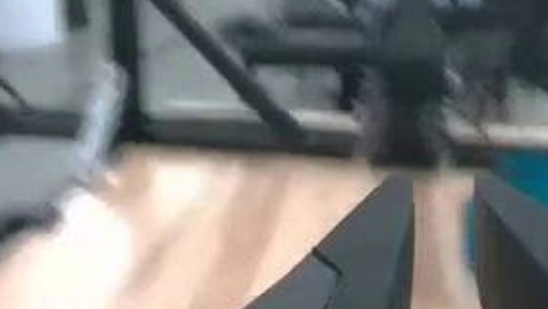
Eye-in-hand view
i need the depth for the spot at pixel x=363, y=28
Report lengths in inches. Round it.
About 49 inches.
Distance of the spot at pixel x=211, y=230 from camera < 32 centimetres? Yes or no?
No.
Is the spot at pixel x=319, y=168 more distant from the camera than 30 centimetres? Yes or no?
Yes.
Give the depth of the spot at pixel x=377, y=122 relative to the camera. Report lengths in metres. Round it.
About 0.80 metres.
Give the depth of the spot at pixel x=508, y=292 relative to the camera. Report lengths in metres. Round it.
About 0.08 metres.
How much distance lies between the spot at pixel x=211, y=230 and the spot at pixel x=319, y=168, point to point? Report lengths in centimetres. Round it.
About 19 centimetres.
